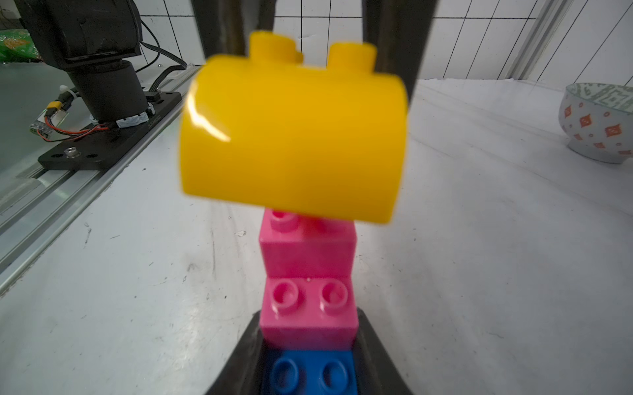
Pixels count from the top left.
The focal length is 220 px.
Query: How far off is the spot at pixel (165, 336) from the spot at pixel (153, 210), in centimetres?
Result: The distance is about 10.4 cm.
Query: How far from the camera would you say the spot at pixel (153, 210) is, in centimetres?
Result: 18.7 cm from the camera.
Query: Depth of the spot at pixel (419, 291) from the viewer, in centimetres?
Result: I'd estimate 13.9 cm.
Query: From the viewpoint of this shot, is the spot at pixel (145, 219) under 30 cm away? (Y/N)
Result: Y
